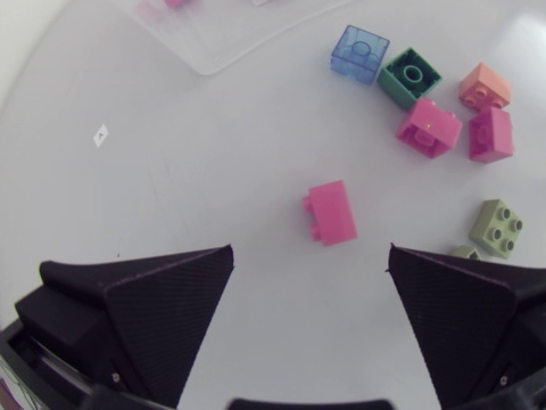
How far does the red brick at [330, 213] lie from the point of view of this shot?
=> About 5.2 inches.
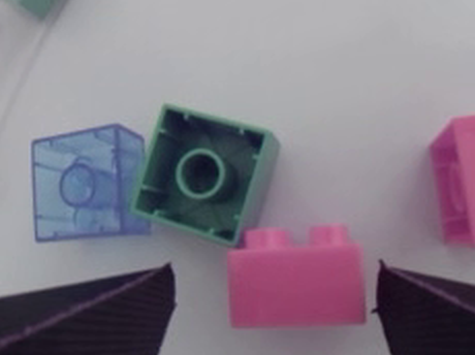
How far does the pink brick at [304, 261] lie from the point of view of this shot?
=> About 4.1 inches.
